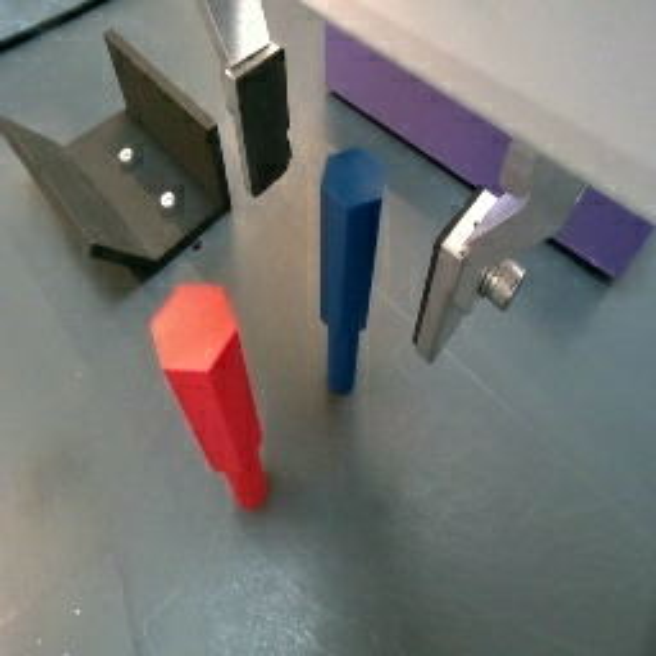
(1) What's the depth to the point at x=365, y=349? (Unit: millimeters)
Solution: 217 mm
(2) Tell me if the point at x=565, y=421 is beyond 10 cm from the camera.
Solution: yes
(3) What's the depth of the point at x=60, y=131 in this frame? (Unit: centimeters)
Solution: 30.3 cm
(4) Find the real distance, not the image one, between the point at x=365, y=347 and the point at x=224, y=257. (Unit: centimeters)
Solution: 9.7 cm
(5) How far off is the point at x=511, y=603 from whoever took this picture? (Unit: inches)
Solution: 6.4 in
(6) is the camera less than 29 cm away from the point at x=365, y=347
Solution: yes
